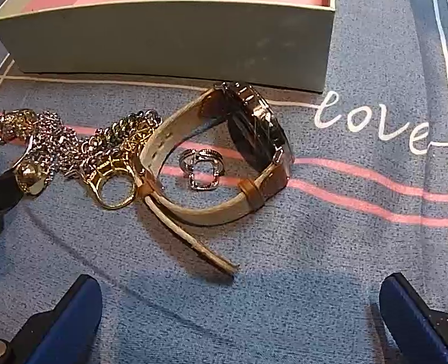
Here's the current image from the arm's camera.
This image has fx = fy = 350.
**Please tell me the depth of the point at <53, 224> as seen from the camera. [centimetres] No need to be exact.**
14 cm.

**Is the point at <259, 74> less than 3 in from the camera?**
No.

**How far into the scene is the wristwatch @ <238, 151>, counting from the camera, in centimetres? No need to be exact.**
15 cm.

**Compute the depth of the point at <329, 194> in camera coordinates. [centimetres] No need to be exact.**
14 cm.

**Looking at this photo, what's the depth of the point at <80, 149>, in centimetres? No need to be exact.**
16 cm.

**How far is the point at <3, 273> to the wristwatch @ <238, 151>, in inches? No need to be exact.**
5 in.

